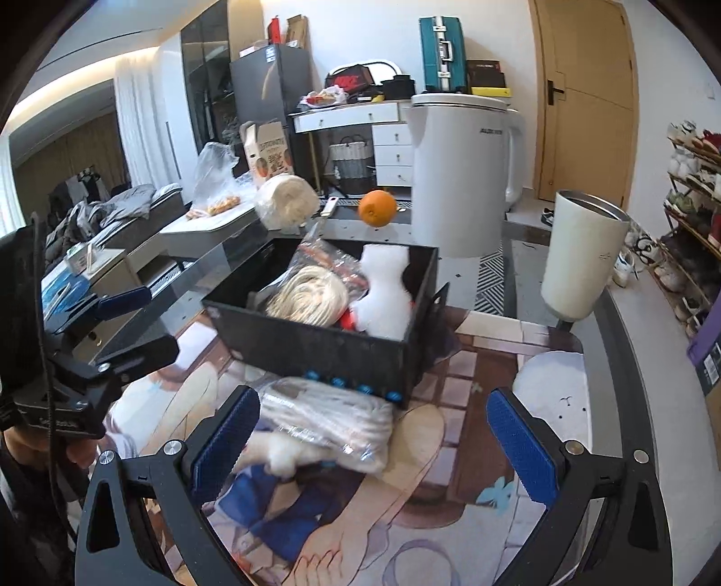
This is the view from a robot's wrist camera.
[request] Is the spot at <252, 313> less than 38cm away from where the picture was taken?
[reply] yes
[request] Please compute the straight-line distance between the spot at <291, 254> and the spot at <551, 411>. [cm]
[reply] approx. 28.8cm
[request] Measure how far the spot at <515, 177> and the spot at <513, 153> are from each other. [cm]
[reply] approx. 4.3cm
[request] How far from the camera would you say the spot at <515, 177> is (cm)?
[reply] approx. 36.5cm
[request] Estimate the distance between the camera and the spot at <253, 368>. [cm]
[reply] approx. 23.7cm
